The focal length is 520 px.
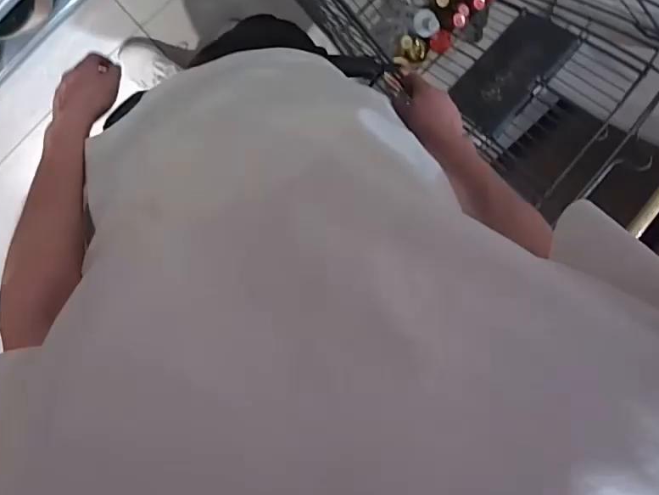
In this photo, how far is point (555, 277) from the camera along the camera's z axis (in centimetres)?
24.4

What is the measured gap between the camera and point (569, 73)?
2.646ft

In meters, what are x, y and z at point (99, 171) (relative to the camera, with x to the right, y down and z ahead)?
(-0.221, -0.073, 0.466)

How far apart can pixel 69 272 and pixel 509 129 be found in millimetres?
729

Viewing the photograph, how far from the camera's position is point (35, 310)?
0.38m

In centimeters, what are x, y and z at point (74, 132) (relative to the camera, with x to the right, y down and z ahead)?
(-26.0, -11.7, 48.2)

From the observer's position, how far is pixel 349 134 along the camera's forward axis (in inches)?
15.15

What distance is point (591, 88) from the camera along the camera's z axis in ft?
2.54

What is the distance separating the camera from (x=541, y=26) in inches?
34.19

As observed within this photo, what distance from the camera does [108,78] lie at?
0.58 m

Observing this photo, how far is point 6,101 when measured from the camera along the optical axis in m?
1.11

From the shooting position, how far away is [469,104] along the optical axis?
895mm

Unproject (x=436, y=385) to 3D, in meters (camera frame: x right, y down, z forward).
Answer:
(0.048, 0.059, 0.218)
